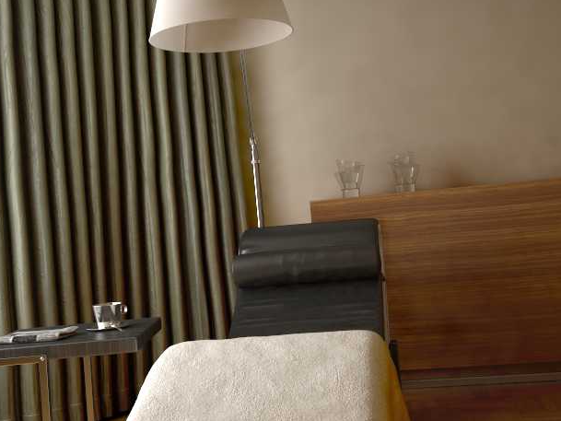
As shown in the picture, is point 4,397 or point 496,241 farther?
point 496,241

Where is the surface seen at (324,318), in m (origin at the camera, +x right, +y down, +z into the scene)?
(0.16, 0.39, 3.00)

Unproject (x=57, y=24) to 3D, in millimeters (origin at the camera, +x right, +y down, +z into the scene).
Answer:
(-1019, -849, 3648)

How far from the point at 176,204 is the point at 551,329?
1.84 metres

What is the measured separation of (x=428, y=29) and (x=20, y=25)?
205 cm

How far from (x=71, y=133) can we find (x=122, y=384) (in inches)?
46.1

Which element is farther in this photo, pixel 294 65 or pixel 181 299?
pixel 294 65

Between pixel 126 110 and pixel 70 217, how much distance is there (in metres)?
0.58

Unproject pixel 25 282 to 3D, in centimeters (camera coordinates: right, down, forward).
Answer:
(-107, 30, 343)

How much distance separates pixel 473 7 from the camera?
418 cm

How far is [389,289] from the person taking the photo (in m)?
3.82

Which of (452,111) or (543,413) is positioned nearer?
(543,413)

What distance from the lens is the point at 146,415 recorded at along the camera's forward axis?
6.36 feet

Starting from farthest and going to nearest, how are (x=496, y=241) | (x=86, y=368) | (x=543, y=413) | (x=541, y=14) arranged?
1. (x=541, y=14)
2. (x=496, y=241)
3. (x=543, y=413)
4. (x=86, y=368)

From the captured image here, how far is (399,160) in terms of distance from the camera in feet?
12.9

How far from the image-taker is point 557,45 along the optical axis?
13.5ft

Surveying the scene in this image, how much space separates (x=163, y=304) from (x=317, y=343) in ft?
6.16

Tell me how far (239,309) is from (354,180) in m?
1.11

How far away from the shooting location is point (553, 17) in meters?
4.12

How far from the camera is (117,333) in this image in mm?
2568

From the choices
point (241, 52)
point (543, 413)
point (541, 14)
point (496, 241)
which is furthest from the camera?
point (541, 14)

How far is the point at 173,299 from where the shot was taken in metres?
3.93

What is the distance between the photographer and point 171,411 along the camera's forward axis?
6.38ft
